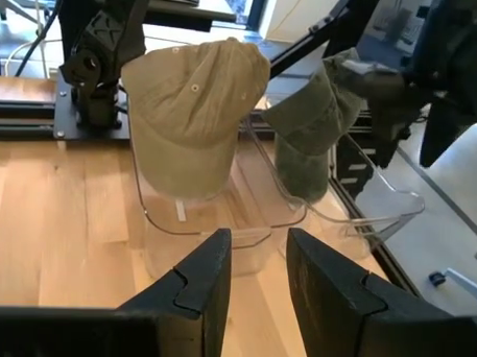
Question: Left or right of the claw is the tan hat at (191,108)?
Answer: left

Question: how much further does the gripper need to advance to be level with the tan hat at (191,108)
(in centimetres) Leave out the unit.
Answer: 31.4

